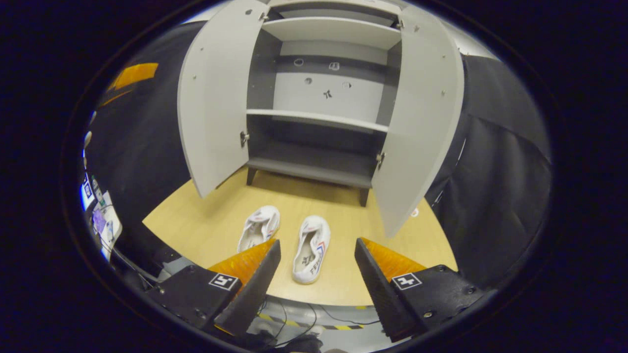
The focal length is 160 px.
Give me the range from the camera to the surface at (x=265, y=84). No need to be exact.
21in

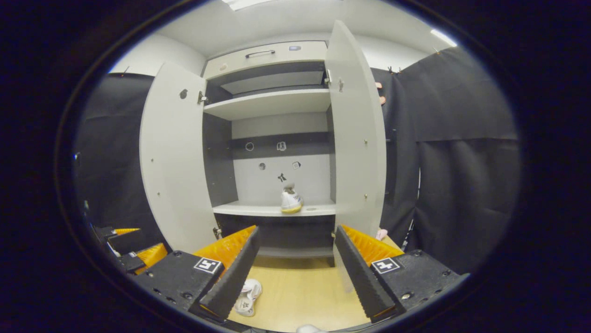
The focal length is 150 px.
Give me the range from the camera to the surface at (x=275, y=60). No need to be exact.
16in

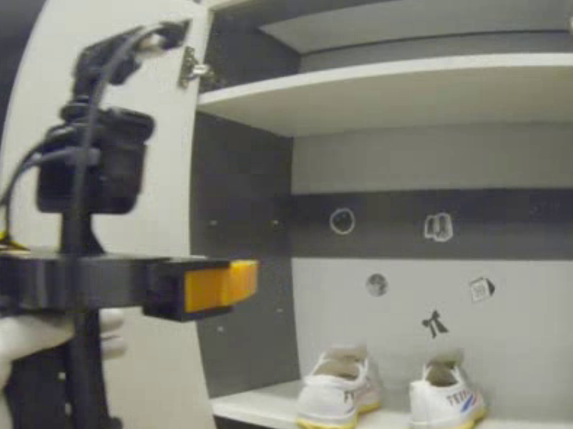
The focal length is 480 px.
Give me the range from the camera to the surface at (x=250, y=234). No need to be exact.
29in

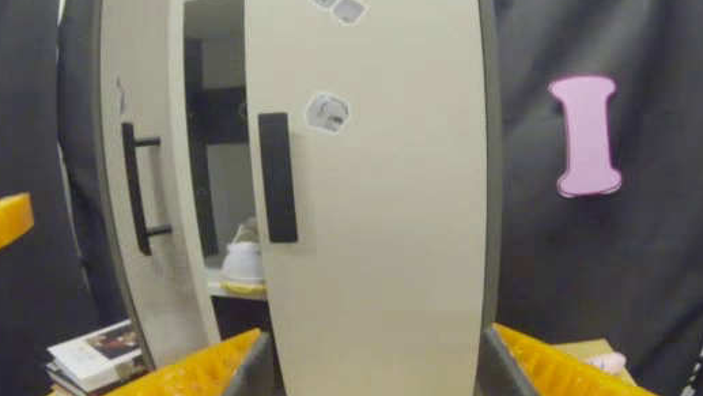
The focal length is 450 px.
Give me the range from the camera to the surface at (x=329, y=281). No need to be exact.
19in

